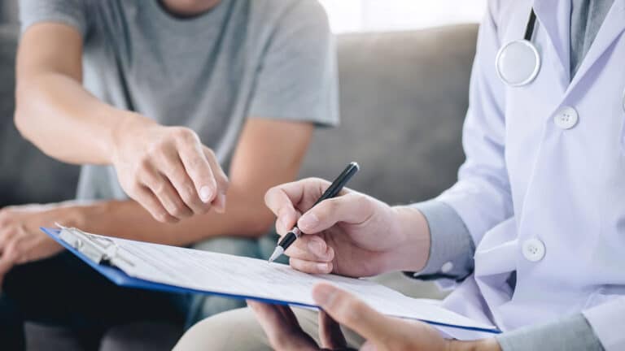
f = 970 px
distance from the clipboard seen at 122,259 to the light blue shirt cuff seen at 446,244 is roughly 0.383 m
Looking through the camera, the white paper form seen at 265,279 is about 0.771 m away.
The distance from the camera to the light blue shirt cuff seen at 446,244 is 0.969 m.
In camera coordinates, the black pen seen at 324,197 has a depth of 0.883 m.
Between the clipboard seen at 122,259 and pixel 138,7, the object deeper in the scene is pixel 138,7.
